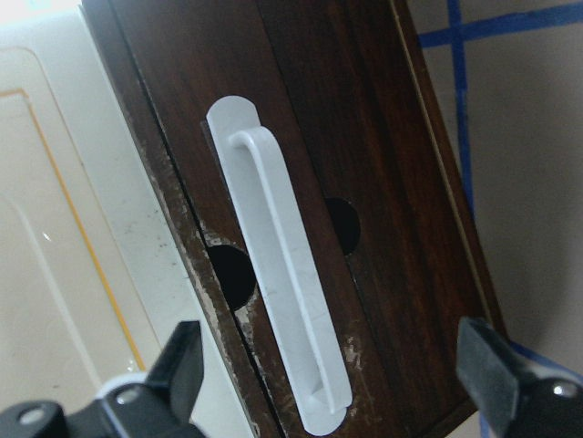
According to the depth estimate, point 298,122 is 26.3 cm from the camera.
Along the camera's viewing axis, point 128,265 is 22.7 cm out.
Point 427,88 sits 30.6 cm from the camera.
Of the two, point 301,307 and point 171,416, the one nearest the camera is point 171,416.
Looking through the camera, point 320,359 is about 22.8 cm away.
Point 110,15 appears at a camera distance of 21.9 cm.
